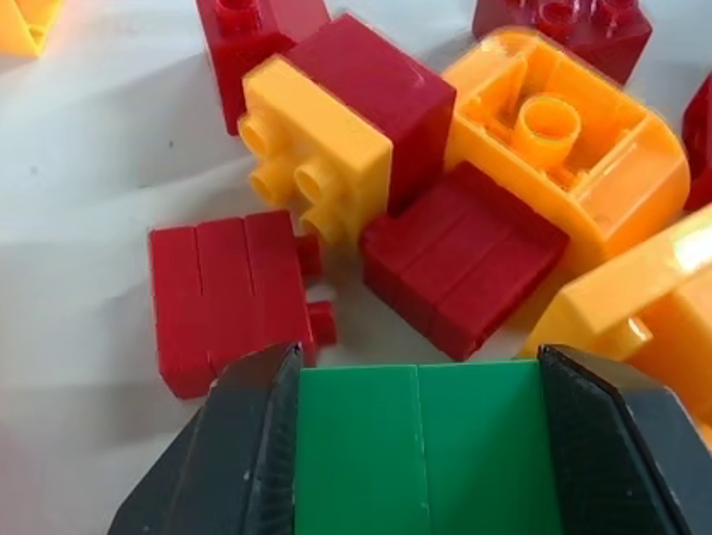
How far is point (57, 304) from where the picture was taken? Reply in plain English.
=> Point (57, 304) is at a depth of 0.141 m.
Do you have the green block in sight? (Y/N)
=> Y.
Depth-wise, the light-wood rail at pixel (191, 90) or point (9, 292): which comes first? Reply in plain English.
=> The camera can't see the light-wood rail from here.
